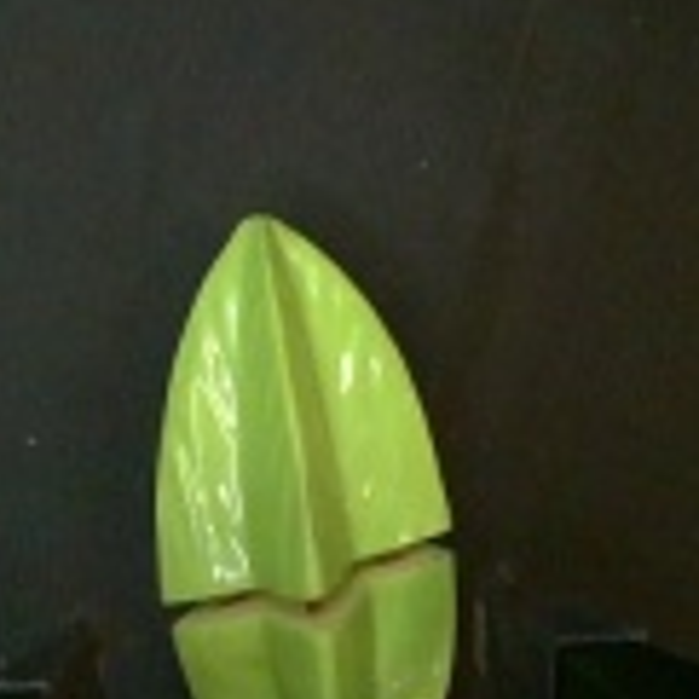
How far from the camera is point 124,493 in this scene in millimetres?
180

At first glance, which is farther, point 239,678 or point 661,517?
point 661,517

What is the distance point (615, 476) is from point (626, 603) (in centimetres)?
2.2

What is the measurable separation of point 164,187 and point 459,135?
0.06 metres

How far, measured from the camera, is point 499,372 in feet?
0.62

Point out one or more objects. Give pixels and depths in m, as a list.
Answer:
- starfruit [303, 511]: 0.156 m
- black table [621, 164]: 0.190 m

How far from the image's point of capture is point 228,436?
15.9cm

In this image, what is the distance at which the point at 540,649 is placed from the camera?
119 mm

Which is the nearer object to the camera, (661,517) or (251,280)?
(251,280)

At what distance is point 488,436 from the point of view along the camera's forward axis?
0.624 feet

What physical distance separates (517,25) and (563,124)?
17mm

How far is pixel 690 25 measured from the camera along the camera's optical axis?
0.19 metres

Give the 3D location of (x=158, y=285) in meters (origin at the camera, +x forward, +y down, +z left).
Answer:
(0.178, -0.009, 0.038)

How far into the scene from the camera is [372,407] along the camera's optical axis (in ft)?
0.54

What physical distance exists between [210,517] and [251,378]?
2.0cm

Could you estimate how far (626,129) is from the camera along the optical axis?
190mm

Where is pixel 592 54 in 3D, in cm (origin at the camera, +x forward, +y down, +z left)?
(18.7, -4.2, -4.6)
